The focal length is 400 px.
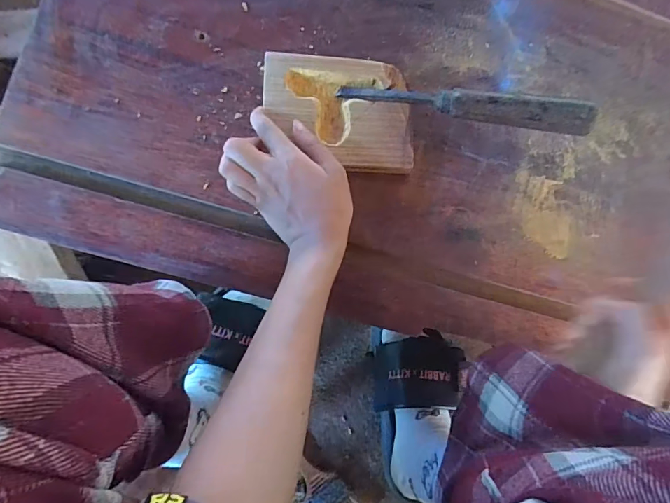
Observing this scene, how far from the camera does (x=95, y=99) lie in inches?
15.88

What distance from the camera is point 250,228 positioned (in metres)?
0.405

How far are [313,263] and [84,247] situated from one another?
0.210 m

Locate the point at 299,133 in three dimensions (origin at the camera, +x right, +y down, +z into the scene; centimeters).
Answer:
(-3.0, -10.7, 37.0)

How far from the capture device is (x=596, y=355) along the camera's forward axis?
0.297 metres

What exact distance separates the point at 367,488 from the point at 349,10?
601 mm

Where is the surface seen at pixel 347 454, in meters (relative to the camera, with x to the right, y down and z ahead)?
(0.019, 0.278, 0.554)

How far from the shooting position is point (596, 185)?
0.418 m

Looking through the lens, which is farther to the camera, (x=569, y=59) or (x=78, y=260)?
(x=78, y=260)

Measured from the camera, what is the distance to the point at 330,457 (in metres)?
0.555

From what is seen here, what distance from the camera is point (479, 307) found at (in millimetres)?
404

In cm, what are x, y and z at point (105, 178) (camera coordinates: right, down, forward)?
(-21.1, -6.8, 40.0)

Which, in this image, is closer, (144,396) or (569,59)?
(144,396)

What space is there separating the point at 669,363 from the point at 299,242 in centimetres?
31.2

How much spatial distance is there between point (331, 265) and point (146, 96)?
0.243m

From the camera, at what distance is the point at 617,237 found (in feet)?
1.311

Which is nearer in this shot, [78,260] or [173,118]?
[173,118]

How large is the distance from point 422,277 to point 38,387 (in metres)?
0.309

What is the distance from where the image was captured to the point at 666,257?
1.357ft

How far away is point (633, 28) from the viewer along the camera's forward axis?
17.34 inches

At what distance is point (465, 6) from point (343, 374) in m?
0.479

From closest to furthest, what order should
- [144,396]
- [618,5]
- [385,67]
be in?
1. [144,396]
2. [385,67]
3. [618,5]

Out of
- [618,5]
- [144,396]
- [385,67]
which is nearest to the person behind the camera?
[144,396]
